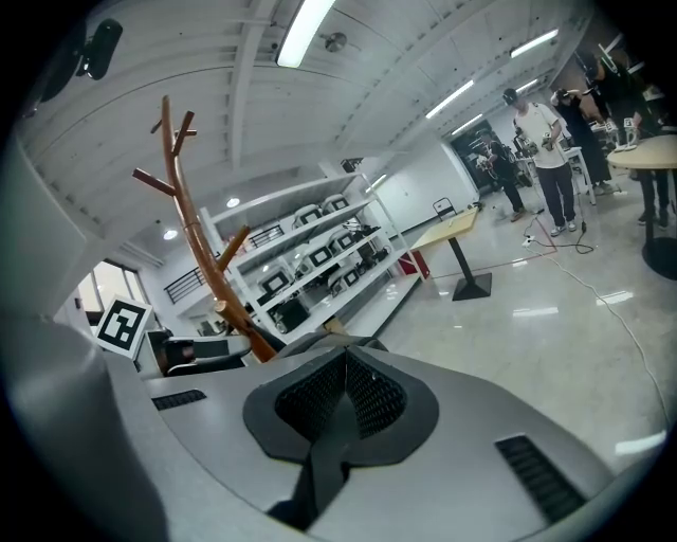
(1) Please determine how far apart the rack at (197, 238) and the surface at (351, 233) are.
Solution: 1.87 m
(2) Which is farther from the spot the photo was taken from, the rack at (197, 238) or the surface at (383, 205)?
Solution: the surface at (383, 205)
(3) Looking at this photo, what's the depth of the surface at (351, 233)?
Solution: 2.00 m
